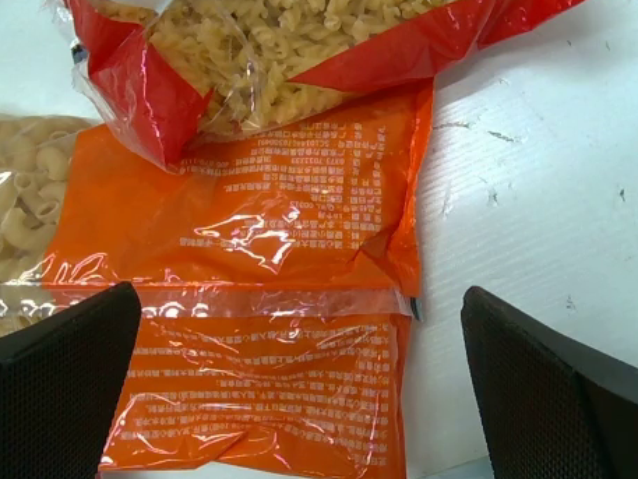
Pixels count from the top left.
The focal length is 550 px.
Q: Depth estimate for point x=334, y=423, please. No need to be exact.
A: around 218 millimeters
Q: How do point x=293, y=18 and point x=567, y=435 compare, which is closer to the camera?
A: point x=567, y=435
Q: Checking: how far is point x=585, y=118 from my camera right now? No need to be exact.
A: around 226 millimeters
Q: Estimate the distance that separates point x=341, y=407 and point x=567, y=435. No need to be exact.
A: around 139 millimeters
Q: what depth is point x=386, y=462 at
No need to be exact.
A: around 212 millimeters
